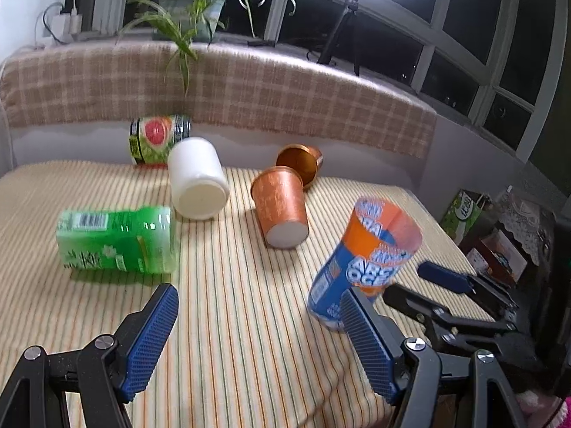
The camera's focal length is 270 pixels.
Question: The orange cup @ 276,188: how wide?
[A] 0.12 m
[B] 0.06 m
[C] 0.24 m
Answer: B

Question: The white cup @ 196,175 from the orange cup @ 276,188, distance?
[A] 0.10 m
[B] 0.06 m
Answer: A

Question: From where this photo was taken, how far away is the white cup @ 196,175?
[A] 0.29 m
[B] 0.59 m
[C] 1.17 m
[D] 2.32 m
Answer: A

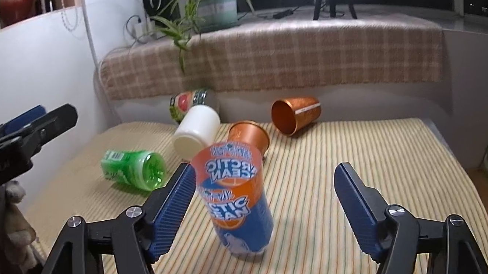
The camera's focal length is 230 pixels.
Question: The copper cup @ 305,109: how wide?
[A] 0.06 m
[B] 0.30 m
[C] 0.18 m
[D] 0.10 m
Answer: A

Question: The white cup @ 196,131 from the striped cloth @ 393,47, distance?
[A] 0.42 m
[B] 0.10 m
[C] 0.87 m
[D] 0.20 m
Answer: A

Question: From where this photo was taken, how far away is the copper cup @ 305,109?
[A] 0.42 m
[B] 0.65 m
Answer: A

